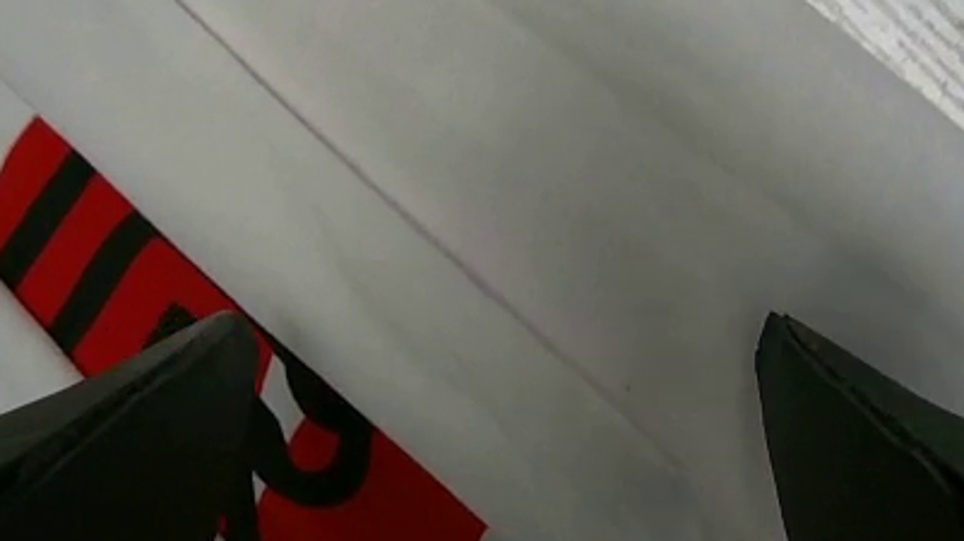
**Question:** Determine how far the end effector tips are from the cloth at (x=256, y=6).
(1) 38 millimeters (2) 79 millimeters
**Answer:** (2)

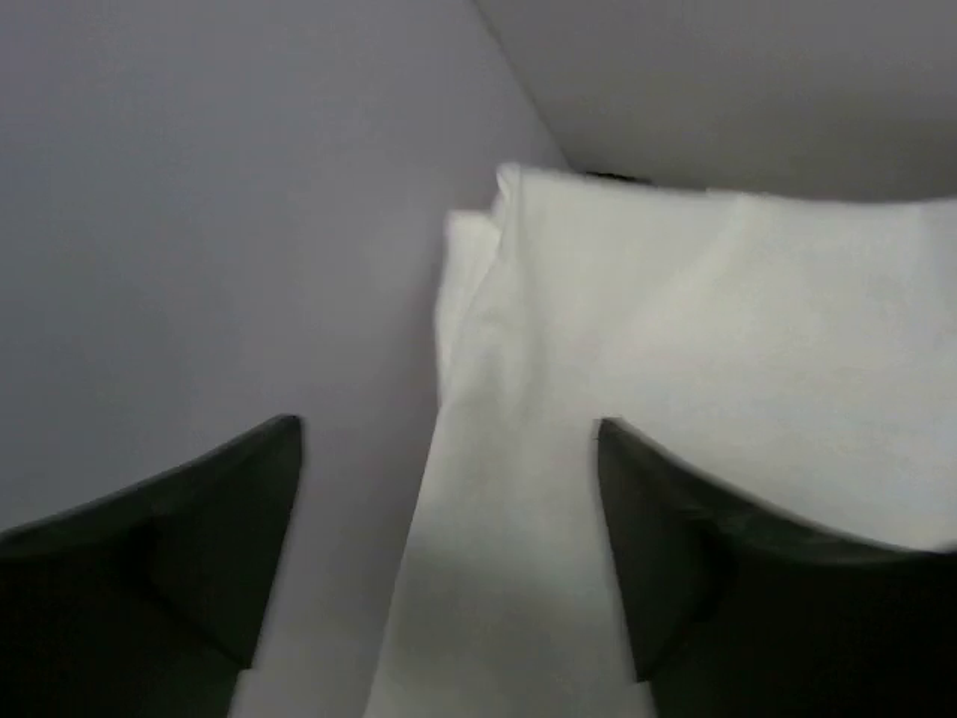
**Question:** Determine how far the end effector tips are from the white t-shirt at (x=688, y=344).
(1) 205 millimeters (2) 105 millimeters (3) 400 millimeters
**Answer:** (2)

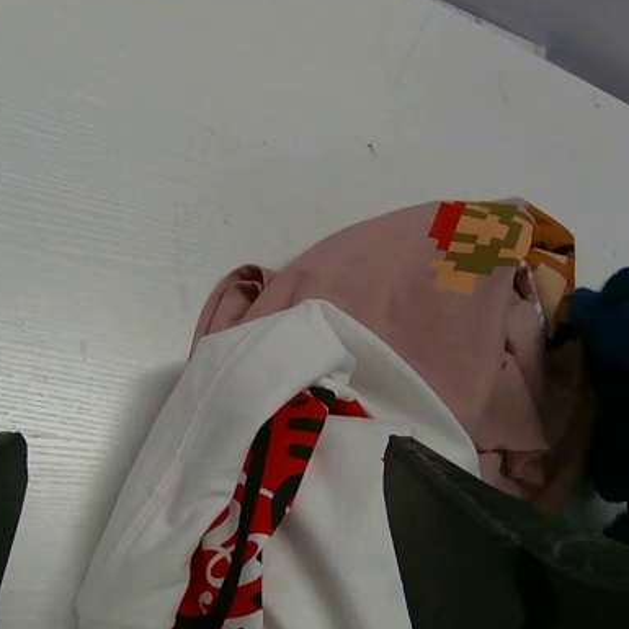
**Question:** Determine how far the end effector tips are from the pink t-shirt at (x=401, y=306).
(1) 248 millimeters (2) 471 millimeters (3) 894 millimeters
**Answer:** (1)

